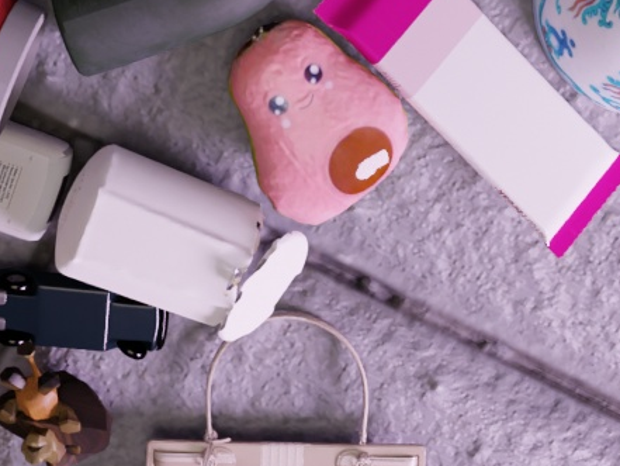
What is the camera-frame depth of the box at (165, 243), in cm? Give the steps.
Edges: (65, 198), (285, 290)
Physical size across the line of sight ≈ 13.0 cm
Size in the image = √((285 − 65)² + (290 − 198)²) = 238 px
Focal length ≈ 1290 px
Depth = focal length × physical size / size in the image = 1290 × 13.0 / 238 = 70.5 cm
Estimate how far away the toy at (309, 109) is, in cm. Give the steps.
Edges: (238, 54), (373, 190)
Physical size across the line of sight ≈ 10.3 cm
Size in the image = √((373 − 238)² + (190 − 54)²) = 192 px
Depth = focal length × physical size / size in the image = 1290 × 10.3 / 192 = 69.2 cm
